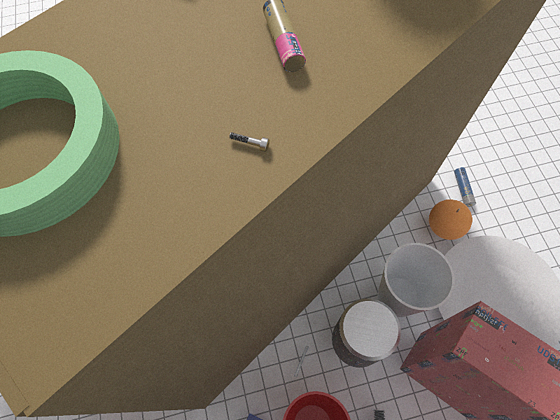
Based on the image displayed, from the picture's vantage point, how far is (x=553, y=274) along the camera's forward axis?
24.93 inches

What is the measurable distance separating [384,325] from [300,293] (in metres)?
0.109

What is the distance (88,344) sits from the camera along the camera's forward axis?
199 mm

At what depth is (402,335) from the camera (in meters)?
0.617

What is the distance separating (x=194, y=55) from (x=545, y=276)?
61.1 cm

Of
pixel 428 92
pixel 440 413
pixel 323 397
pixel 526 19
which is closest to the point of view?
pixel 428 92

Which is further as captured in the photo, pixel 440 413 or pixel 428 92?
pixel 440 413

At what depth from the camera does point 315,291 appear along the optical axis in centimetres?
59.5

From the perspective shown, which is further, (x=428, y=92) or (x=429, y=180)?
(x=429, y=180)

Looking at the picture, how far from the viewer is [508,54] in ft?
1.455

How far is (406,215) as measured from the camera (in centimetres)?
69.5

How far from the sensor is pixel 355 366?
1.925 feet

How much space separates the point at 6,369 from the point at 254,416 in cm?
42.9

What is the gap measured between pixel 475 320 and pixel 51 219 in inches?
14.97

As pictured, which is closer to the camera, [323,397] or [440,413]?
[323,397]

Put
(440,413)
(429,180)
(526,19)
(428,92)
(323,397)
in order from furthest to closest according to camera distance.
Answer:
1. (429,180)
2. (440,413)
3. (323,397)
4. (526,19)
5. (428,92)

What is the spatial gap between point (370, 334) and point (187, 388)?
224mm

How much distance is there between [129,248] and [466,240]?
22.50 inches

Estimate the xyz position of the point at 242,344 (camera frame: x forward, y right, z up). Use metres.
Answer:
(0.455, -0.040, -0.143)

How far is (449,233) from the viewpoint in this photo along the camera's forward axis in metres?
0.638

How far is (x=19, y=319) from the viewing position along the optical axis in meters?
0.204

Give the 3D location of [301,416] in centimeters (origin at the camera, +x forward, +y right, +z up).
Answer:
(57.2, 2.9, -27.7)

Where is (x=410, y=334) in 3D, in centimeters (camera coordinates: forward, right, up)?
(61.7, 18.9, -18.0)
